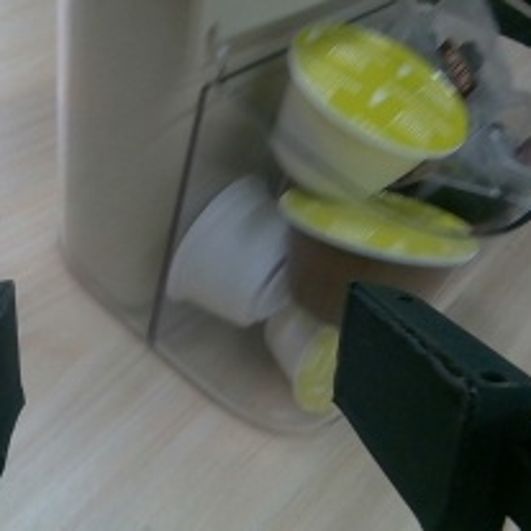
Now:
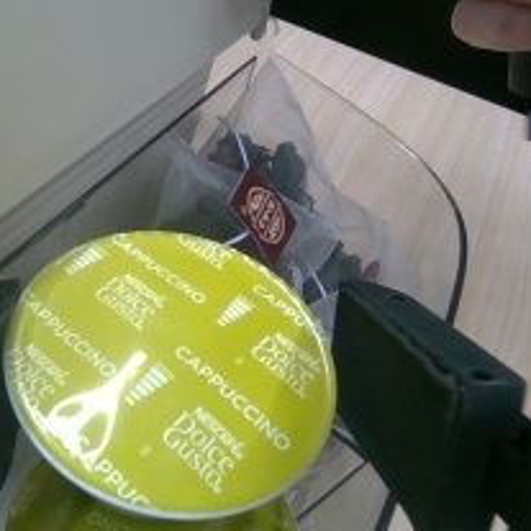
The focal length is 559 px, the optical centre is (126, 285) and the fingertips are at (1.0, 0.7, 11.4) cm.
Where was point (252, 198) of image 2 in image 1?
[449, 58]
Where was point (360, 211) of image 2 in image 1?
[525, 94]
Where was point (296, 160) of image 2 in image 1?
[476, 54]
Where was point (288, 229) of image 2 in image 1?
[471, 86]
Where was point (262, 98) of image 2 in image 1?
[459, 8]
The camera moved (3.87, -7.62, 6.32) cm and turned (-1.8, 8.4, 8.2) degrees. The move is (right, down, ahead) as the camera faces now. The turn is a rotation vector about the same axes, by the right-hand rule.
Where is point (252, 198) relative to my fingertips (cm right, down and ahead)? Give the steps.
Same point in image 1: (449, 58)
Lens distortion: small
Corrected for the turn = (449, 58) rotated by (1.8, -8.4, -8.2) degrees = (317, 17)
Shift in y = 17 - 198 = -181 px
Pixels from centre = 17 - 285 = -268 px
Depth = (focal length * move down - pixels from centre * move ahead) / shift = (559 * (-7.62) - (-268) * 6.32) / (-181) = (-4259.58 - (-1693.76)) / (-181) = -2565.82 / (-181) = 14.2 cm
Right of the camera = (x - centre x) * depth / focal length = (252 - 126) * 14.2 / 559 = 3.2 cm
Down from the camera = (y - centre y) * depth / focal length = (198 - 285) * 14.2 / 559 = -2.2 cm
Offset = (right, down, depth) - fingertips = (3.2, -2.2, 14.2) - (1.0, 0.7, 11.4) = (2.2, -2.9, 2.8) cm
Between the fingers? no
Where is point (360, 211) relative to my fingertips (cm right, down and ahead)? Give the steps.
Same point in image 1: (525, 94)
Lens distortion: small
Corrected for the turn = (525, 94) rotated by (1.8, -8.4, -8.2) degrees = (387, 45)
Shift in y = 45 - 211 = -166 px
Pixels from centre = 45 - 285 = -240 px
Depth = (focal length * move down - pixels from centre * move ahead) / shift = (559 * (-7.62) - (-240) * 6.32) / (-166) = (-4259.58 - (-1516.8)) / (-166) = -2742.78 / (-166) = 16.5 cm
Right of the camera = (x - centre x) * depth / focal length = (360 - 126) * 16.5 / 559 = 6.9 cm
Down from the camera = (y - centre y) * depth / focal length = (211 - 285) * 16.5 / 559 = -2.2 cm
Offset = (right, down, depth) - fingertips = (6.9, -2.2, 16.5) - (1.0, 0.7, 11.4) = (5.9, -2.9, 5.1) cm
Between the fingers? no
